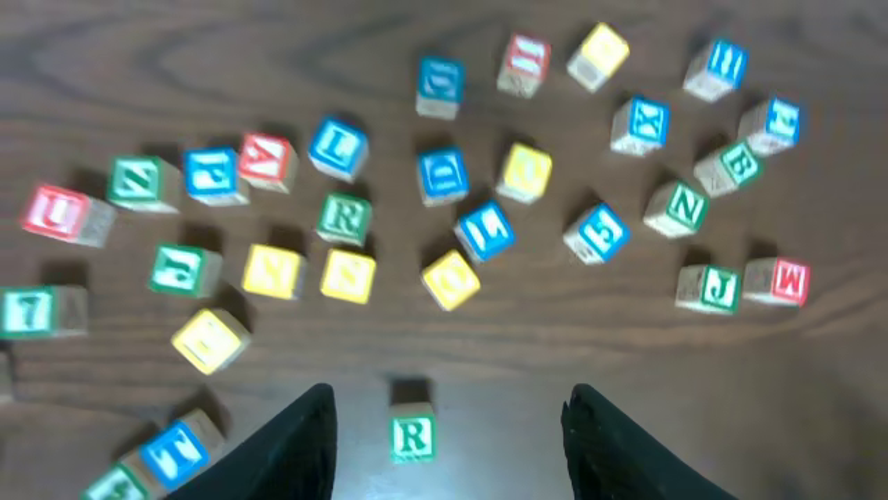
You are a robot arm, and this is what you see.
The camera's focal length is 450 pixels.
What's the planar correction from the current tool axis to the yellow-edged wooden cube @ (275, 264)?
The gripper should go 11.1 centimetres to the left and 6.5 centimetres down.
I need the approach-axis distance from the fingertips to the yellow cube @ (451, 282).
The yellow cube @ (451, 282) is 19.6 centimetres ahead.
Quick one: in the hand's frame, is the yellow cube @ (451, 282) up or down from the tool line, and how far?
For the arm to point straight at the yellow cube @ (451, 282), its up/down shift in the gripper's frame is 8.3 centimetres down.
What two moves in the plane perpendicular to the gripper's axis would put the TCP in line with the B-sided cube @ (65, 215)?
The alignment correction needed for the B-sided cube @ (65, 215) in the tool frame is 23.8 centimetres to the left and 3.1 centimetres down.
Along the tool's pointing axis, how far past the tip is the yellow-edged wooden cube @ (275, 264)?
About 18.8 centimetres.
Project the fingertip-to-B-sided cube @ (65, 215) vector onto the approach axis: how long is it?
Approx. 18.8 centimetres.
